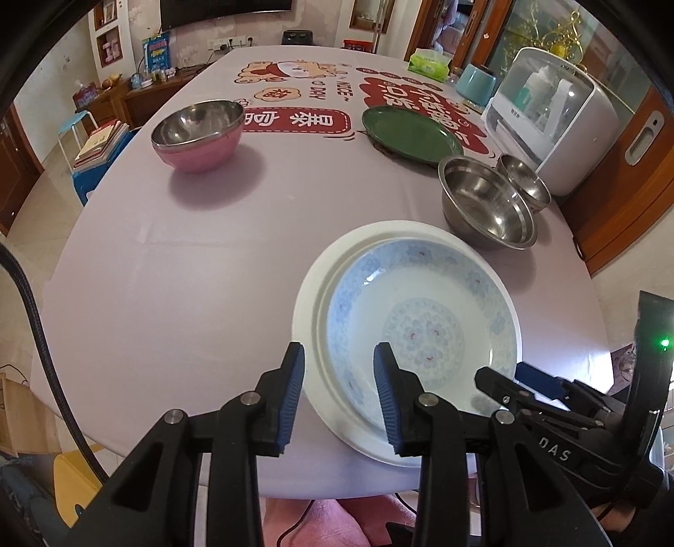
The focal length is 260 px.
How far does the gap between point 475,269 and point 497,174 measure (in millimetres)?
177

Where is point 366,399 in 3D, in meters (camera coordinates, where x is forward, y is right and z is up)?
(0.178, 0.023, -0.084)

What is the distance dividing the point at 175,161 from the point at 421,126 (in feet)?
1.291

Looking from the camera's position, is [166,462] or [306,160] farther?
[306,160]

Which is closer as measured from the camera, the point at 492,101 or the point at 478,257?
the point at 478,257

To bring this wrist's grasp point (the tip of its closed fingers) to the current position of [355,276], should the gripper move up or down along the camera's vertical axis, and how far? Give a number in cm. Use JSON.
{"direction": "up", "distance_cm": 4.3}

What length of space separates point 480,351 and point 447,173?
0.706 feet

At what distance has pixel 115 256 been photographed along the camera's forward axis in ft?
0.690

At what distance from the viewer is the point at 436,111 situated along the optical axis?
46.0 cm

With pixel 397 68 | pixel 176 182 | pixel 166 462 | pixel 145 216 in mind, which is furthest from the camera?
pixel 397 68

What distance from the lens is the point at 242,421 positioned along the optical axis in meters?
0.063

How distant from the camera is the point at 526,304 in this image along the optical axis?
0.846 ft

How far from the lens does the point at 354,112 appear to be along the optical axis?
388 millimetres

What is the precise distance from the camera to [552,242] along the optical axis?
0.326m

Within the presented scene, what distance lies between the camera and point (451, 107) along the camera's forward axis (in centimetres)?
50.0

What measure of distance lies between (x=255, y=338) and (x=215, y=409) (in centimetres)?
6.8

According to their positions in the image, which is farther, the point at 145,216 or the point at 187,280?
the point at 145,216

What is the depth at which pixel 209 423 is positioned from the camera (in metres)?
0.065

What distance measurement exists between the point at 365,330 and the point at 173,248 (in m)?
0.203

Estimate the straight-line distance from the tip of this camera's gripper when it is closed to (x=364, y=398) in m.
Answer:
0.070

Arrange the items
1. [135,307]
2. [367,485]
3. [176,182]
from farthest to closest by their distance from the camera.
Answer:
[176,182], [135,307], [367,485]

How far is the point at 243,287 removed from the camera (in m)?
0.219

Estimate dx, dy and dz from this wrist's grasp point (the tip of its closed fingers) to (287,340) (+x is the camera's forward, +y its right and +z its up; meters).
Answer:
(0.074, -0.039, -0.009)

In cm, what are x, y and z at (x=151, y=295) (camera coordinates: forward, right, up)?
(20.1, -17.4, -0.9)

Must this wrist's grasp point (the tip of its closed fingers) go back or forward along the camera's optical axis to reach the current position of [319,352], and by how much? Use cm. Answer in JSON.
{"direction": "forward", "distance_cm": 5.3}

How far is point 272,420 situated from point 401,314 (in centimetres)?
17.0

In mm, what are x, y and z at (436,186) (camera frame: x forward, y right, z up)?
(320, 139, 138)
